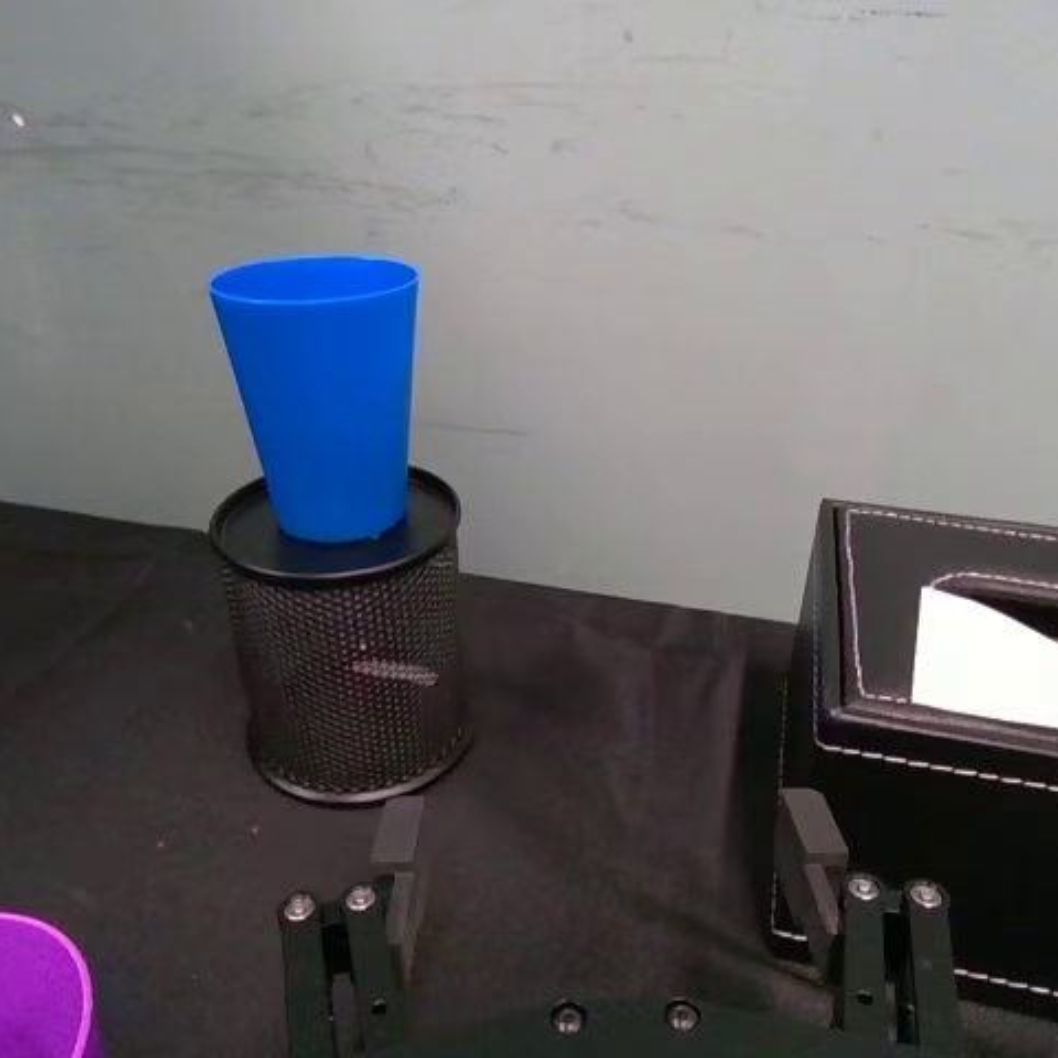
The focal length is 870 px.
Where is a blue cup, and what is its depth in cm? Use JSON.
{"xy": [316, 329], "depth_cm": 24.0}
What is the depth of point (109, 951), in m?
0.260
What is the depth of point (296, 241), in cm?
69.7
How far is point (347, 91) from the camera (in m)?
0.633
